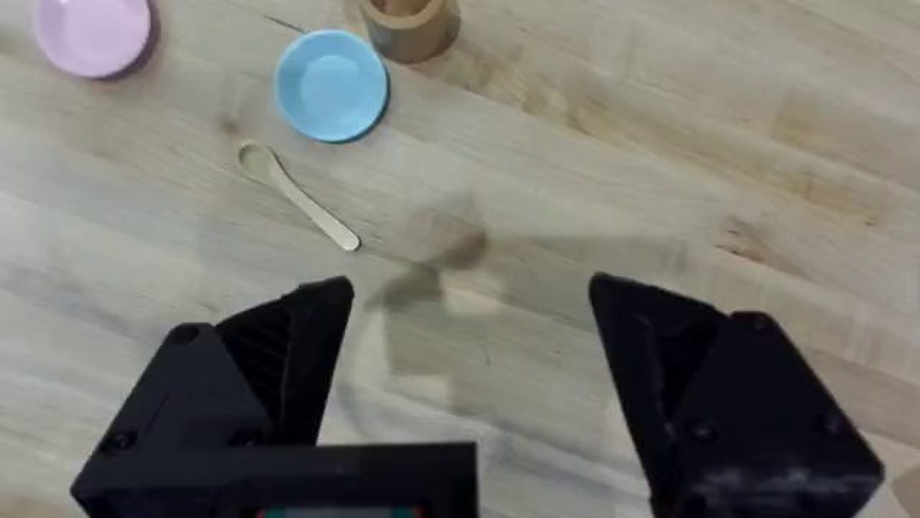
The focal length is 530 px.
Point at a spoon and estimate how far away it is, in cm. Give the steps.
Location: (299, 194)
Edge pixels: (241, 144), (347, 251)
Size in the image = √((347 − 241)² + (251 − 144)²) = 151 px
Physical size ≈ 11.0 cm
Depth = focal length × physical size / size in the image = 530 × 11.0 / 151 = 38.6 cm
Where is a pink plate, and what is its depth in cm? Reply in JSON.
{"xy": [94, 33], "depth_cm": 37.1}
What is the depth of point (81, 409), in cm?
37.5
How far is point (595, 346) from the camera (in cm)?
39.0
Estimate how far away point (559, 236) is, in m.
0.390
